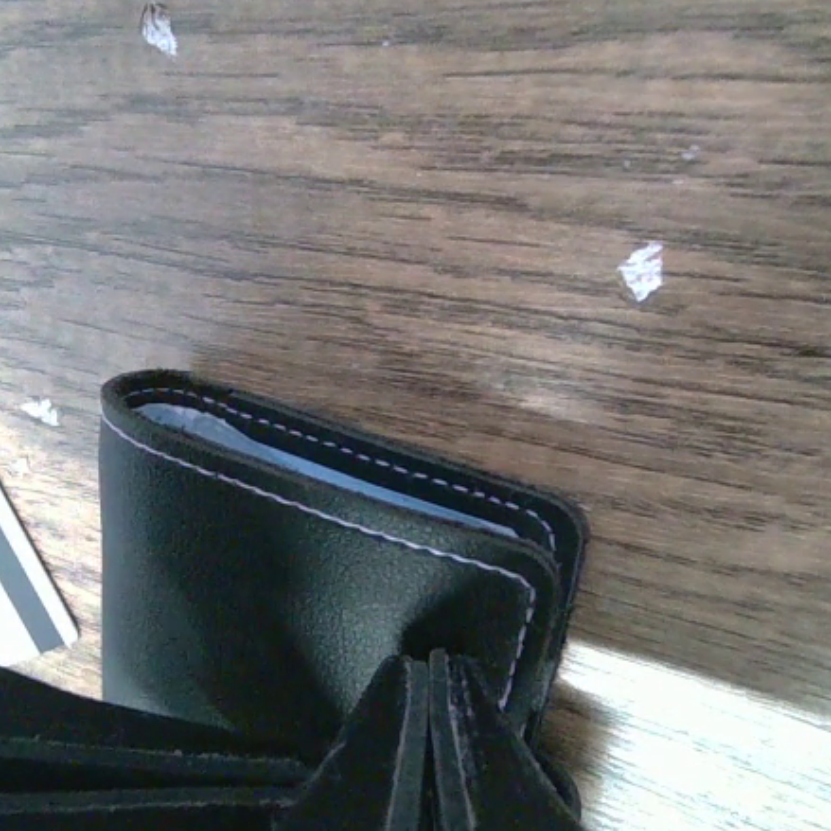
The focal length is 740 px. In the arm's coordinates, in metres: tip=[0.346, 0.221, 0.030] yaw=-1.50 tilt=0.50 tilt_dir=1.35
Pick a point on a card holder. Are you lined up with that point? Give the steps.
Card holder: pixel (292, 548)
Where the gripper would land: (480, 636)
Error right in the image ≈ -0.019 m
Error up in the image ≈ 0.017 m
Image right, in the arm's axes = (cos(yaw), sin(yaw)) = (cos(-1.50), sin(-1.50)) = (0.071, -0.997)
Image up, in the arm's axes = (-sin(yaw), cos(yaw)) = (0.997, 0.071)
Move = error right * image right + error up * image up = -0.019 * (0.071, -0.997) + 0.017 * (0.997, 0.071) = (0.016, 0.020) m
Target = tip + move = (0.346, 0.221) + (0.016, 0.020) = (0.362, 0.241) m
Length of the move = sqrt(0.016^2 + 0.020^2) = 0.026 m
Lined up (within 0.02 m)? 0.026 >= 0.02, so no
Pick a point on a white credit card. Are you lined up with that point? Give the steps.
White credit card: pixel (10, 604)
Where the gripper would land: (480, 636)
Error right in the image ≈ -0.117 m
Error up in the image ≈ -0.027 m, after correcting for the viewing angle (in raw pixels, the point is above the landing spot)
Image right, in the arm's axes = (cos(yaw), sin(yaw)) = (cos(-1.50), sin(-1.50)) = (0.071, -0.997)
Image up, in the arm's axes = (-sin(yaw), cos(yaw)) = (0.997, 0.071)
Move = error right * image right + error up * image up = -0.117 * (0.071, -0.997) + (-0.027) * (0.997, 0.071) = (-0.035, 0.115) m
Target = tip + move = (0.346, 0.221) + (-0.035, 0.115) = (0.311, 0.336) m
Length of the move = sqrt((-0.035)^2 + 0.115^2) = 0.120 m
Lined up (within 0.02 m)? 0.120 >= 0.02, so no
